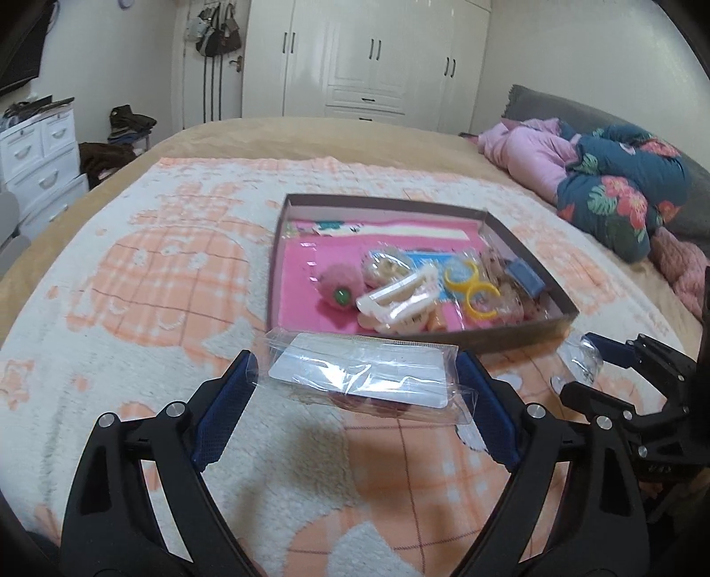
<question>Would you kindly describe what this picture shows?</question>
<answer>Black gripper jaws hold a clear plastic packet above a patterned blanket on a bed, near a tray-like container of small colourful items, with white furniture in the background.</answer>
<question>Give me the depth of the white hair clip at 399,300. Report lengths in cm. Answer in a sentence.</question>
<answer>It's about 21.0 centimeters away.</answer>
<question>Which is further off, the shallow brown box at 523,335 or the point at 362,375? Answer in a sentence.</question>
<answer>That's the shallow brown box.</answer>
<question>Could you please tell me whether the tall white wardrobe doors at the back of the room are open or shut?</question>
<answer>They are shut.</answer>
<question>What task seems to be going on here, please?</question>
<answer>A gripper seems to be moving small packaged items into or out of a box on a bed.</answer>
